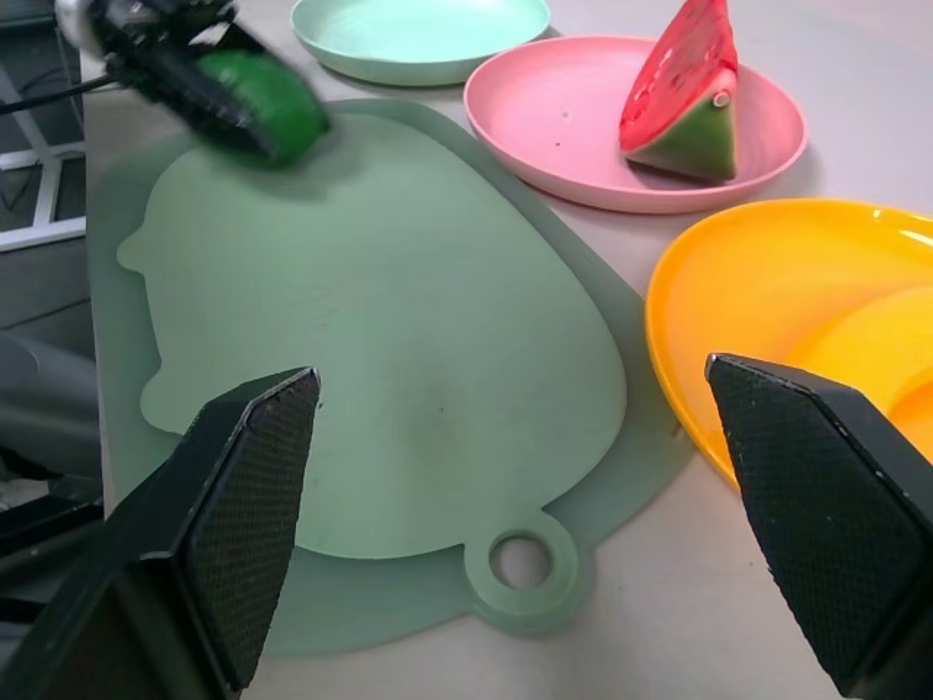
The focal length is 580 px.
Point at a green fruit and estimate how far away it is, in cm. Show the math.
Location: (277, 95)
Edge pixels: (235, 51), (308, 149)
Apparent span = √((308 − 235)² + (149 − 51)²) = 122 px
Physical span ≈ 6.1 cm
Depth = focal length × physical span / apparent span = 580 × 6.1 / 122 = 29.0 cm
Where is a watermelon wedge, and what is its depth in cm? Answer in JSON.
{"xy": [678, 115], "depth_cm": 25.8}
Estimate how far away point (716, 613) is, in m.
0.165
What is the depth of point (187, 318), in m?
0.241
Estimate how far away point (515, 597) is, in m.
0.165
